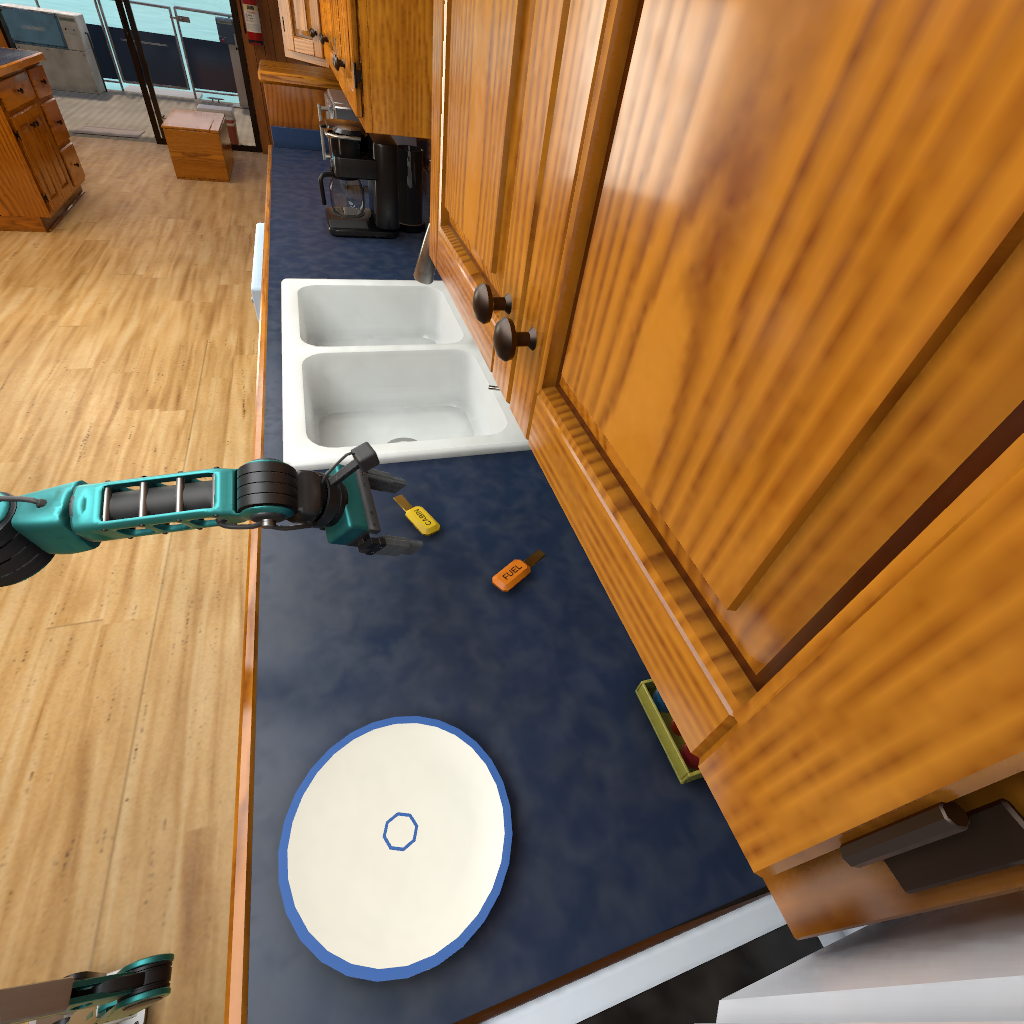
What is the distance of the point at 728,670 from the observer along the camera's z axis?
0.788ft

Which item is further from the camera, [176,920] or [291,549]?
[176,920]

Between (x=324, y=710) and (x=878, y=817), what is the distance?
63.1 centimetres

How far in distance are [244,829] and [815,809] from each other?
0.60m

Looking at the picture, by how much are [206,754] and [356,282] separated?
144.7 centimetres

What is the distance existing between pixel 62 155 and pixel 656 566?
5762mm

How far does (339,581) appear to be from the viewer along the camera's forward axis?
31.62 inches

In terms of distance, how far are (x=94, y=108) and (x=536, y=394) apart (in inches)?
375.28

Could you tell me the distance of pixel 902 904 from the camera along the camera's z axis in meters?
0.19

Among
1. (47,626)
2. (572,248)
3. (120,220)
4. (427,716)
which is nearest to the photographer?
(572,248)

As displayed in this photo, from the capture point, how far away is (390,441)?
1320mm

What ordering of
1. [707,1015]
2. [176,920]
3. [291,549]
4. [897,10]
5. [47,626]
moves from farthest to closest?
1. [47,626]
2. [176,920]
3. [291,549]
4. [707,1015]
5. [897,10]

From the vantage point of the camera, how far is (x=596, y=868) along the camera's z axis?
0.57 meters

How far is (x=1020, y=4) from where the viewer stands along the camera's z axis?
4.41 inches

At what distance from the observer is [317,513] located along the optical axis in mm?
603

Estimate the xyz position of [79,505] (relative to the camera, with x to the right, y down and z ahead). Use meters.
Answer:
(-0.464, -0.007, 0.545)

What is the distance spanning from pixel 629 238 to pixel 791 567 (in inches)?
7.12

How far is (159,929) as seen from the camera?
1157mm

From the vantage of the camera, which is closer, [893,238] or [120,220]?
[893,238]

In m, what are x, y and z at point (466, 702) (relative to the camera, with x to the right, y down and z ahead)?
(-0.062, 0.260, 0.692)

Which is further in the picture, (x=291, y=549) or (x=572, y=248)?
(x=291, y=549)

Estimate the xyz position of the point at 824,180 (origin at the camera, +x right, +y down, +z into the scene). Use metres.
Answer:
(0.098, -0.104, 0.159)

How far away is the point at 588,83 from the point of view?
0.913 feet
